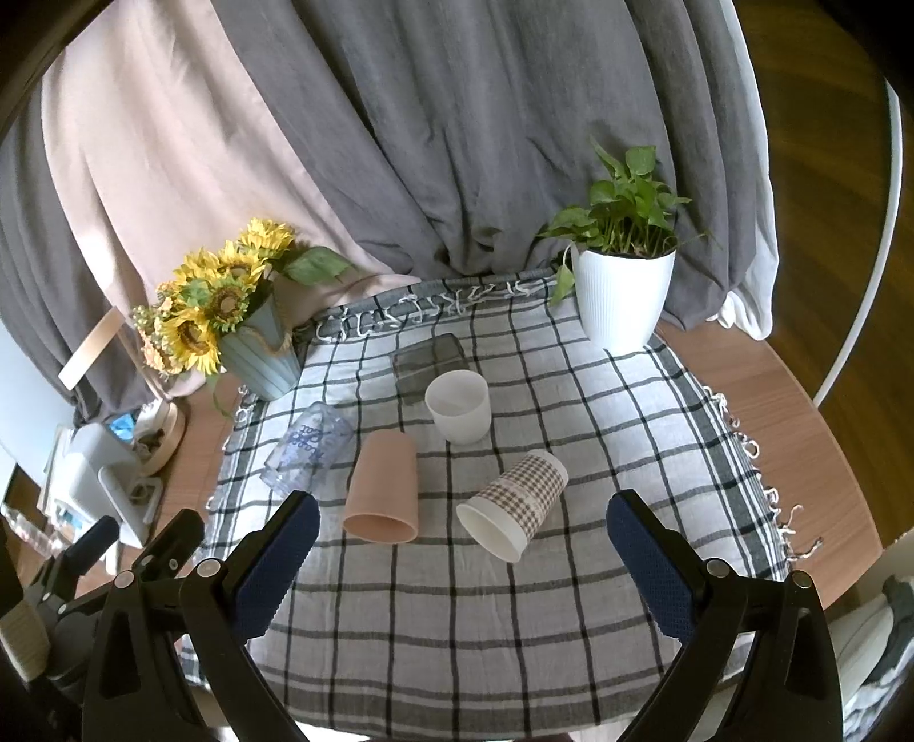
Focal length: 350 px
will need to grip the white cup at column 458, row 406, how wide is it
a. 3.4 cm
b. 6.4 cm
b

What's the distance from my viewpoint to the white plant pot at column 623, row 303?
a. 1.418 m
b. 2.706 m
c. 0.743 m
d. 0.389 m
d

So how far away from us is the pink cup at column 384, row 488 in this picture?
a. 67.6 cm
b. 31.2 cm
b

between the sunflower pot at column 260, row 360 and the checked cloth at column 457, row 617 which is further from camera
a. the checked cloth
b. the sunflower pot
b

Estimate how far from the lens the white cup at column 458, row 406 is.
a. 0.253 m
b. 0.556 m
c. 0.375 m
c

